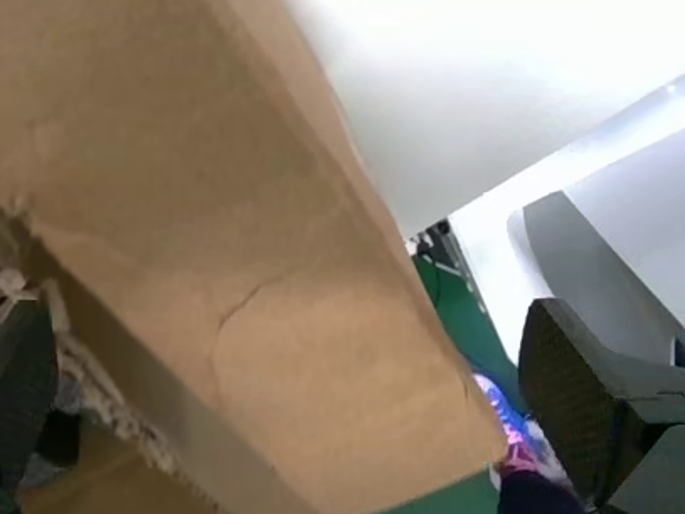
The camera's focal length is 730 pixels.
(1) Who's farther from the camera here, point (389, 49) or point (401, 198)?
Solution: point (401, 198)
(2) need distance point (568, 78) to point (398, 162)
Roughly is fine.
Solution: 11 cm
(3) In terms of distance from the camera, by what margin does point (605, 162) exceed point (568, 78)? Roughly is fine.
Solution: 38 cm
